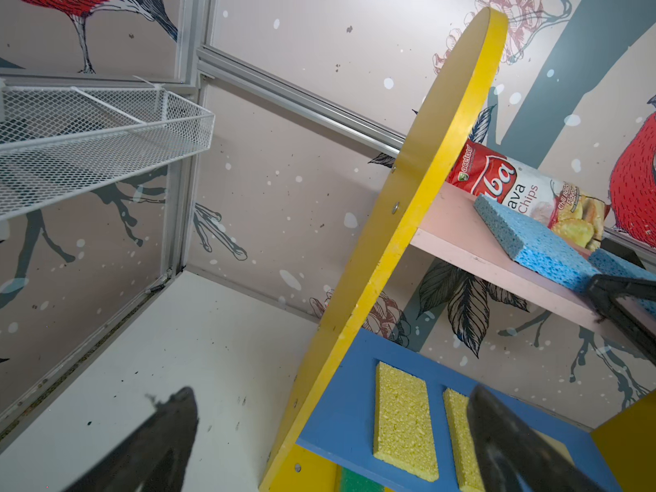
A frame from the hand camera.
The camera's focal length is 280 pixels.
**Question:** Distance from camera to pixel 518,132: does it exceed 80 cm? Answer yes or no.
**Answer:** No.

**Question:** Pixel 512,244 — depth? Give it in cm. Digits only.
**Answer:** 20.6

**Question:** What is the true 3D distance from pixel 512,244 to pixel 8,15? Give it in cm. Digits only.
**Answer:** 46.3

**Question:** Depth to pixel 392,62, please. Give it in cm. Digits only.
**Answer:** 45.4

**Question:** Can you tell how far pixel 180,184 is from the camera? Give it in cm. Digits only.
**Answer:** 56.6

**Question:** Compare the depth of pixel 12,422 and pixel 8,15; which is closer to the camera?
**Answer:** pixel 8,15

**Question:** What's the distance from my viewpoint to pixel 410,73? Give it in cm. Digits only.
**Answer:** 45.8

